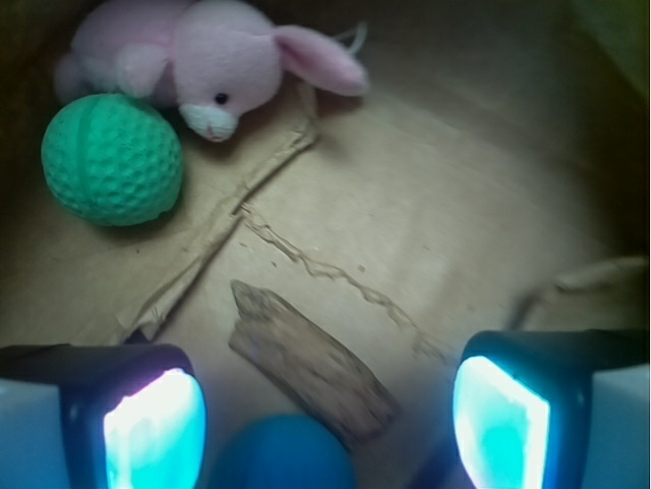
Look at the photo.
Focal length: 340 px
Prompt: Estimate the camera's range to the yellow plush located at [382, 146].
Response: This photo doesn't show any yellow plush.

